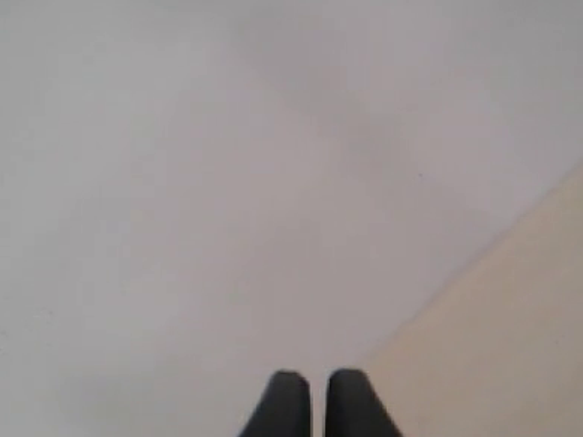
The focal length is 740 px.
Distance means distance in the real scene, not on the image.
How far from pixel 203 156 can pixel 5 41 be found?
0.176 meters

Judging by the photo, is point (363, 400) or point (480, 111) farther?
point (480, 111)

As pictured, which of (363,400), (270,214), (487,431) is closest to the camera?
(363,400)

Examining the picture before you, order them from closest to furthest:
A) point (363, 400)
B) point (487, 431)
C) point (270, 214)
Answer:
point (363, 400), point (487, 431), point (270, 214)

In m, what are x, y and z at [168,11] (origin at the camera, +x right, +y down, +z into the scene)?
(-0.096, -0.163, 0.587)

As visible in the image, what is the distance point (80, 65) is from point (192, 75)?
89 millimetres

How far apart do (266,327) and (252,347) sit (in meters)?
0.024

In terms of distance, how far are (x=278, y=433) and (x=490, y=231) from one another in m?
0.566

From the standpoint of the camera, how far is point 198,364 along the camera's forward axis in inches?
26.28

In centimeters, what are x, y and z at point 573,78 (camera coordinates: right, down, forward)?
(22.8, -11.3, 59.2)

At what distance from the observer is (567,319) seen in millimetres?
492

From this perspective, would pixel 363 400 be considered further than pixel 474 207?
No

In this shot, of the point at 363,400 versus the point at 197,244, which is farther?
the point at 197,244

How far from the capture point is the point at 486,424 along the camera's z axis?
0.483 meters

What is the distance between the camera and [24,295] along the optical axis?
25.66 inches

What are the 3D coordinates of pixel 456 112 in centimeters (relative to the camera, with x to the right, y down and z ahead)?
(13.6, -8.7, 60.4)

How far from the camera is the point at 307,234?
636 mm

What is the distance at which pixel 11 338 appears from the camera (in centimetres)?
66.3

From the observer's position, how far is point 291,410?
3.96 inches

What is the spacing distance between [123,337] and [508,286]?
1.101 ft

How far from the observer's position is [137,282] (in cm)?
64.8

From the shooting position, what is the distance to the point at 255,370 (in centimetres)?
67.0

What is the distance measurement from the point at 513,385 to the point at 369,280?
18.5 centimetres
